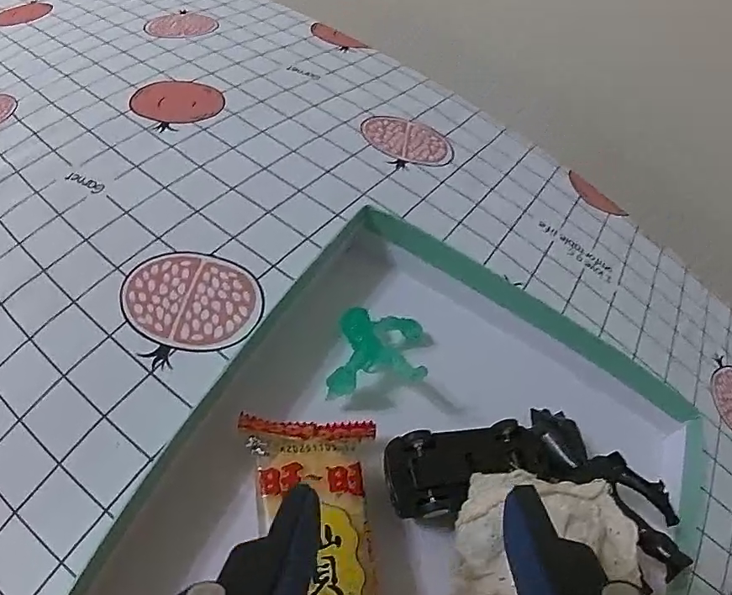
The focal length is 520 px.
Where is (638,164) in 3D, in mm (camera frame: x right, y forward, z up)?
(247, 421, 130)

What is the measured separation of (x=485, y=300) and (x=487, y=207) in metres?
0.103

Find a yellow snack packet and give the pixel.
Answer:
(327, 547)

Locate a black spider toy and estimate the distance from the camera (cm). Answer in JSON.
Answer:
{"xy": [629, 488], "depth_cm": 19.4}

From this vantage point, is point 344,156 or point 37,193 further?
point 344,156

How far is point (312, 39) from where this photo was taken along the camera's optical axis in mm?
449

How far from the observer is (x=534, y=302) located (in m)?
0.267

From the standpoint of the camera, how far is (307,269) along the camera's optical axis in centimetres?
23.3

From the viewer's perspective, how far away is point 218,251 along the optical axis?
0.264 metres

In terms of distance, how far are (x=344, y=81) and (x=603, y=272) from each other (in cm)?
25.9

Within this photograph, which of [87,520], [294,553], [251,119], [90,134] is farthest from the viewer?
[251,119]

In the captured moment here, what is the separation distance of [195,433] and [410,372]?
106mm

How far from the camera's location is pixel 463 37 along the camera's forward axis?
449 mm

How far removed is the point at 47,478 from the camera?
17.1 cm

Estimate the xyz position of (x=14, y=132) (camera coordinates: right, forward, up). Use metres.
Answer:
(-0.241, 0.282, 0.120)

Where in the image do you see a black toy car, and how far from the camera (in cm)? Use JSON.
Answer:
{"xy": [453, 467], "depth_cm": 19.2}

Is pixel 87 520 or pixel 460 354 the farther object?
pixel 460 354

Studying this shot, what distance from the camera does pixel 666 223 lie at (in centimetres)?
42.8

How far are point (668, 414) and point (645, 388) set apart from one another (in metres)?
0.025

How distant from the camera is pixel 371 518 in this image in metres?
0.197
